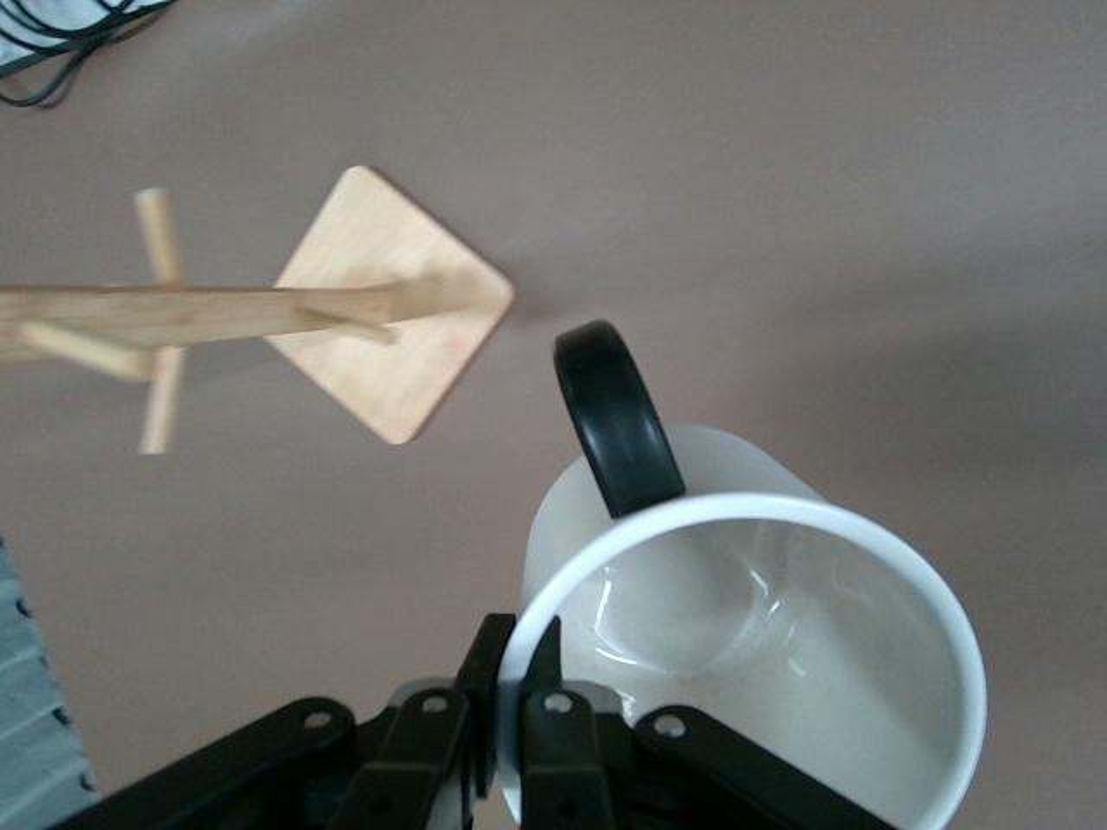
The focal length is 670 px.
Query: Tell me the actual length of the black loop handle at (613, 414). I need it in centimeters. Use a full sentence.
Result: A ruler laid along the black loop handle at (613, 414) would read about 3.7 centimeters.
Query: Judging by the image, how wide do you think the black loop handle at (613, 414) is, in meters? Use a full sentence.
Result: The real width of the black loop handle at (613, 414) is roughly 0.015 meters.
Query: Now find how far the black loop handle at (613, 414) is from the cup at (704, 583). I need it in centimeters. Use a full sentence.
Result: Going straight from the cup at (704, 583) to the black loop handle at (613, 414) covers 9.9 centimeters.
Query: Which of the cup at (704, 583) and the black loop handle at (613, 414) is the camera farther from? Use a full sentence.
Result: Given the cup at (704, 583) and the black loop handle at (613, 414), the farther one from the lens is the cup.
